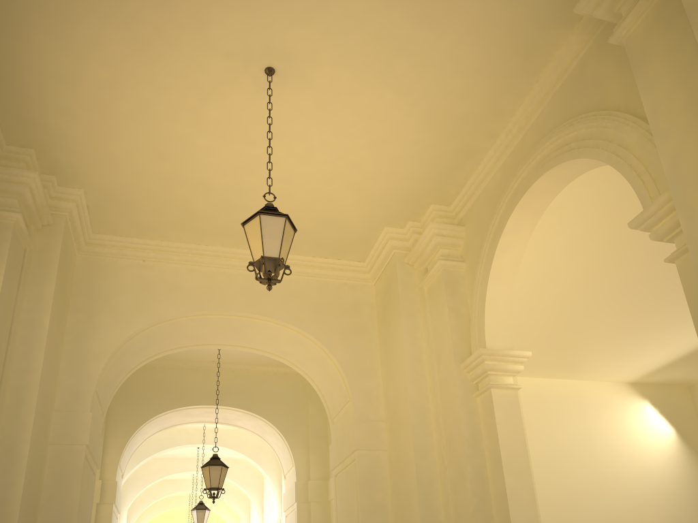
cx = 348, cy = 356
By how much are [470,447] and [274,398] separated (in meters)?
6.94

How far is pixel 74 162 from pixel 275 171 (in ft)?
7.85

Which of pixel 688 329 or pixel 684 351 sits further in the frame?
pixel 684 351

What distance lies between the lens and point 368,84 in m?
6.30

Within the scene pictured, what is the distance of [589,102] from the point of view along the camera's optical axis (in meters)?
5.68

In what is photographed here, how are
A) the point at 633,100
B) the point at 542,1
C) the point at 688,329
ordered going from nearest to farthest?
the point at 633,100 < the point at 542,1 < the point at 688,329

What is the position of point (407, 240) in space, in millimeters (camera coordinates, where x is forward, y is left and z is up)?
(8854, -875, 1721)

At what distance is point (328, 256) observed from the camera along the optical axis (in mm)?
9363

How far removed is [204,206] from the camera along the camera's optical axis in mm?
8063

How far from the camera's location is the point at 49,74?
5985 millimetres

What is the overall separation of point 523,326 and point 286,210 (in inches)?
248

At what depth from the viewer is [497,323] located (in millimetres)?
7262

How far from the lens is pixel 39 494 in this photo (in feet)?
23.4

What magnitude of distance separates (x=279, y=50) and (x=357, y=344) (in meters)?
4.46

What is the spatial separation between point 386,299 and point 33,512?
5446 millimetres

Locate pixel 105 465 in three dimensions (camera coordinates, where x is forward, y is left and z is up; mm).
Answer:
(11782, 4810, -2150)

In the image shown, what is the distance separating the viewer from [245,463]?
2162 centimetres

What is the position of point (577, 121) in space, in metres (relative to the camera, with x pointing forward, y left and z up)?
(5.72, -2.18, 2.25)

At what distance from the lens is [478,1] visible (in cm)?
549

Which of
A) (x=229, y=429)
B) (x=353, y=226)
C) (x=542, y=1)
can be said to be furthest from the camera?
(x=229, y=429)

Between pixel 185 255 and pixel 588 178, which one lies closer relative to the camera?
pixel 588 178

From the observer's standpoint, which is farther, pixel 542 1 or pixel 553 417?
pixel 553 417

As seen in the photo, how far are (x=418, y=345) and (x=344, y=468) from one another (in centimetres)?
233
